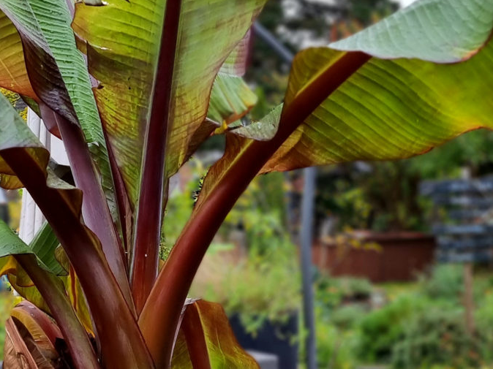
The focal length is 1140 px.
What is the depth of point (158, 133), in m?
3.350
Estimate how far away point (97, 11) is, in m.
3.348
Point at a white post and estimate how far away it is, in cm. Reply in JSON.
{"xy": [27, 202], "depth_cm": 361.8}
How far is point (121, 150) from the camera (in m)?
3.379
